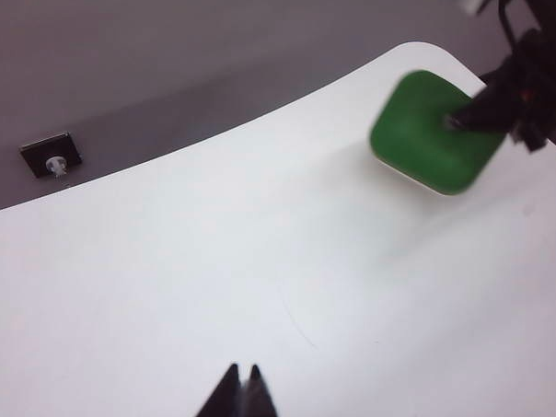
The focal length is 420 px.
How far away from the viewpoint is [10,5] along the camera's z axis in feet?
1.844

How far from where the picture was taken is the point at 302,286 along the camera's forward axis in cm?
36.3

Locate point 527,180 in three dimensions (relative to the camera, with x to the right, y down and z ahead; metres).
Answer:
(0.269, -0.030, 0.451)

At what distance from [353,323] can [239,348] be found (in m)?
0.096

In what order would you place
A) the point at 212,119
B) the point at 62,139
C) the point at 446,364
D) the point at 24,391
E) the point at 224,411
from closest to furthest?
the point at 224,411 → the point at 24,391 → the point at 446,364 → the point at 62,139 → the point at 212,119

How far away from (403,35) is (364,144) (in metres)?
0.726

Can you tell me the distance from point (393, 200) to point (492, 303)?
0.129m

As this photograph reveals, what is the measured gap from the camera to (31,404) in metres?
0.298

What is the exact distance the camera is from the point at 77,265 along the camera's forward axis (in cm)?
35.7

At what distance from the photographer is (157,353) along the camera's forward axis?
12.76 inches

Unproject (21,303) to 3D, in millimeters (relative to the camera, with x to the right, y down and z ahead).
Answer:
(-204, 76, 336)

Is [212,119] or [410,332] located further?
[212,119]

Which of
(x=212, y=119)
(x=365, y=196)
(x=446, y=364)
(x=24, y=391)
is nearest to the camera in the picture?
(x=24, y=391)

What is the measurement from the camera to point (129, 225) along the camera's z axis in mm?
381

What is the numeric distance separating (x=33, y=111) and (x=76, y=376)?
1.802 ft

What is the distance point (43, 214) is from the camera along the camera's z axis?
0.379 m

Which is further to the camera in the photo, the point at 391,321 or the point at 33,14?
the point at 33,14

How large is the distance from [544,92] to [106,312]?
35.2cm

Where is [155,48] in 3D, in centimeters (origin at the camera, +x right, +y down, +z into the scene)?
(-21.1, -27.5, 72.7)

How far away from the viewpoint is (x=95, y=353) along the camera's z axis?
32.0 centimetres

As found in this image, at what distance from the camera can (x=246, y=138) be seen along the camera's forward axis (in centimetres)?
44.8

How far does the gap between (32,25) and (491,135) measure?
612mm

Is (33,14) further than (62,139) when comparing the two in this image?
No
